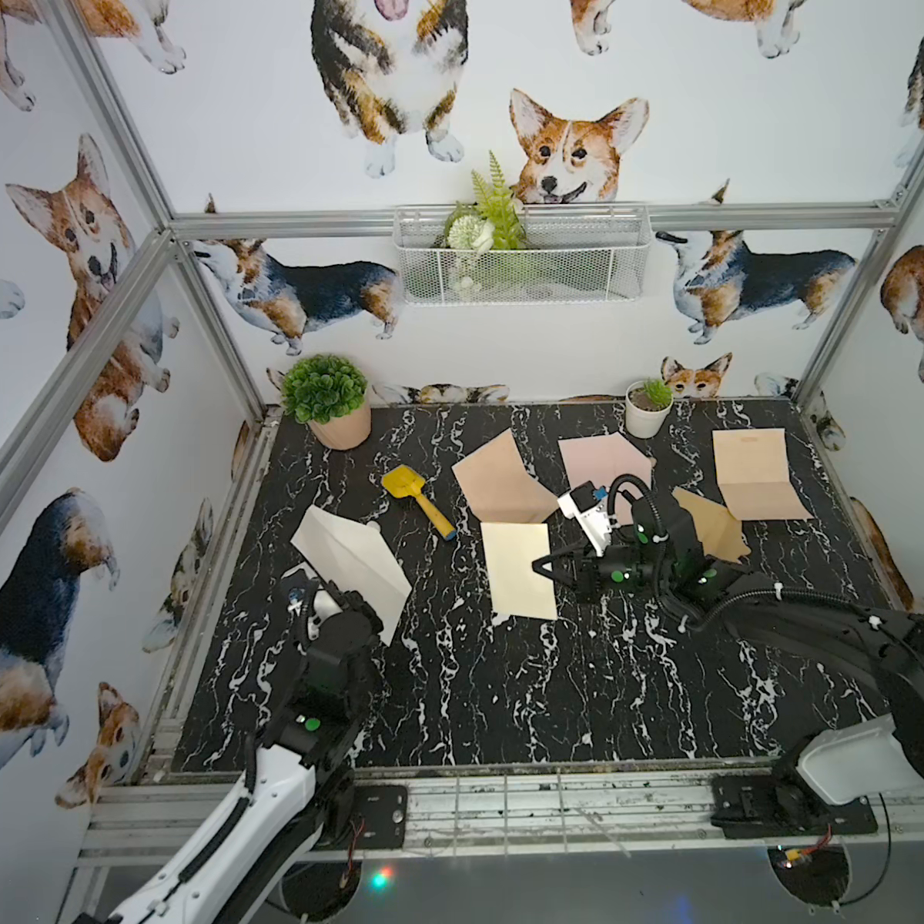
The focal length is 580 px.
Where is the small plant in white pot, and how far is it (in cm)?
(648, 401), 113.1 cm
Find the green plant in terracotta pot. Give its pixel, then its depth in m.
(326, 393), 1.036 m
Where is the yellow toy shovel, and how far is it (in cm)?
(403, 481), 108.9 cm
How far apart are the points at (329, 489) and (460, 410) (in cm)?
32.0
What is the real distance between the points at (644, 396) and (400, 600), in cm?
60.1
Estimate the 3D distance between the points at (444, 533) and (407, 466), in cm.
18.8
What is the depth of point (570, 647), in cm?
90.4
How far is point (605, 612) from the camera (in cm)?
94.2
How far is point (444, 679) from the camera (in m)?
0.87
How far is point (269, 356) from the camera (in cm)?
115.9
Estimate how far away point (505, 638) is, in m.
0.91
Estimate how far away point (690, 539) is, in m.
0.67
